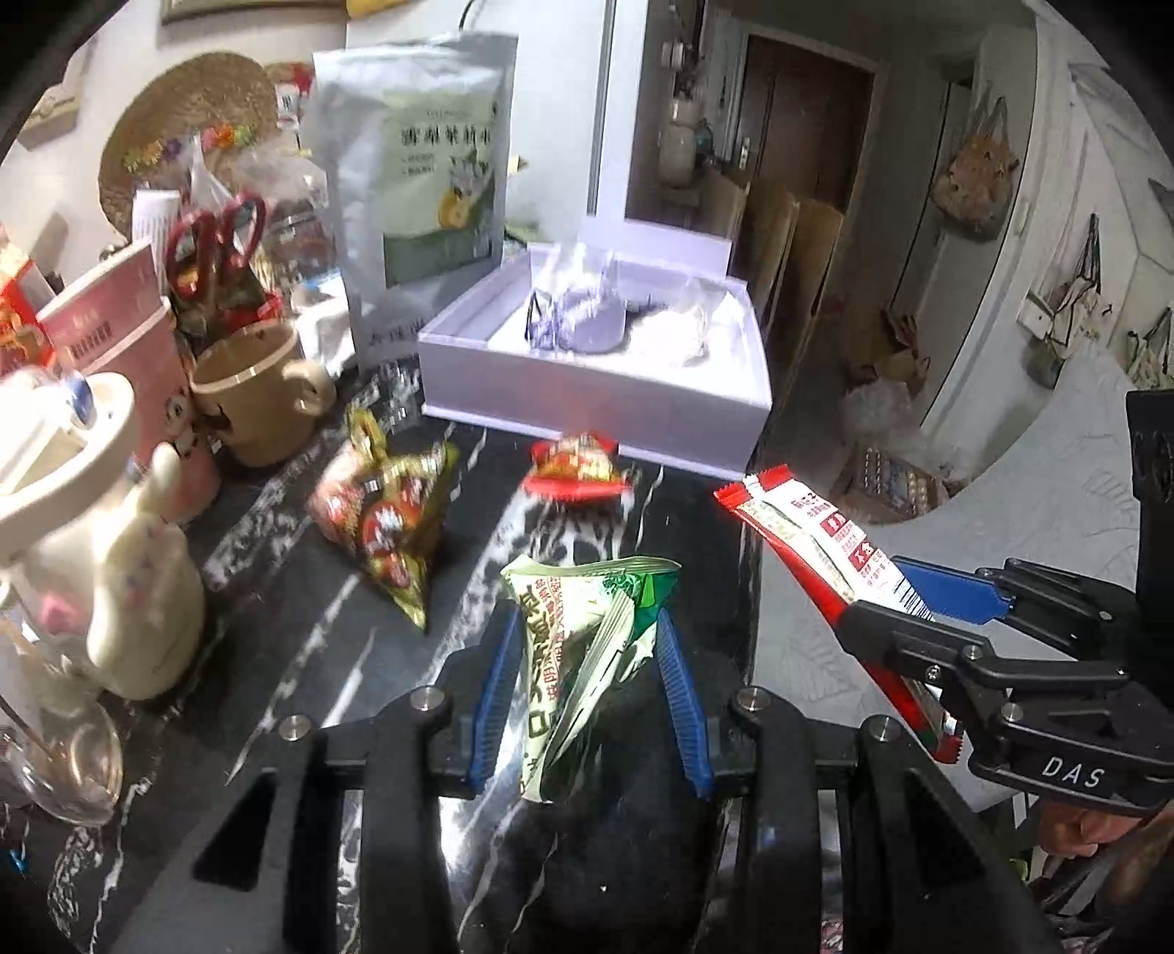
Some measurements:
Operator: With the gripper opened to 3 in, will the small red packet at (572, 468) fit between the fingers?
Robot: yes
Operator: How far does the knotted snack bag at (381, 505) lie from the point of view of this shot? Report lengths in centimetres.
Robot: 18.1 cm
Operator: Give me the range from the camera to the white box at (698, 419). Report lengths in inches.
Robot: 9.9 in
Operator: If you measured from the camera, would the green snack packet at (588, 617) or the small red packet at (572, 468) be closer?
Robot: the green snack packet
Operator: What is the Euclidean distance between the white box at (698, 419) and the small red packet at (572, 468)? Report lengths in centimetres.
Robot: 8.4 cm
